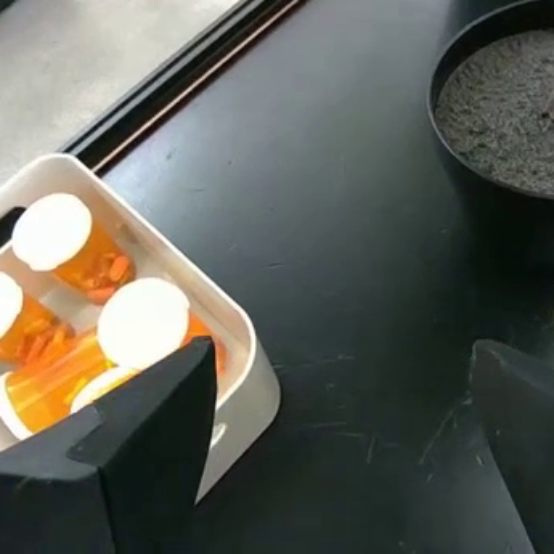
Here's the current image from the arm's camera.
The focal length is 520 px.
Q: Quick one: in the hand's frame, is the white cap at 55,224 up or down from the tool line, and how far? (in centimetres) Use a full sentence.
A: For the arm to point straight at the white cap at 55,224, its up/down shift in the gripper's frame is 2.1 cm down.
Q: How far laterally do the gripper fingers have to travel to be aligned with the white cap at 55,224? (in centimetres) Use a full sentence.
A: The TCP must translate sideways to align with the white cap at 55,224, by 15.1 cm to the left.
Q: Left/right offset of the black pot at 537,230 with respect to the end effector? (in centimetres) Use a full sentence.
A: Centering the tool tip on the black pot at 537,230 calls for a sideways translation of 9.9 cm to the right.
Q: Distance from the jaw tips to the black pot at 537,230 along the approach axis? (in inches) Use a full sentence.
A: For the fingertips to be even with the black pot at 537,230, the arm must advance 5.3 in.
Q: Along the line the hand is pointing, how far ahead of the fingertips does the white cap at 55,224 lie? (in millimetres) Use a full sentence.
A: The forward distance from the fingertips along the tool axis to the white cap at 55,224 is 190 mm.
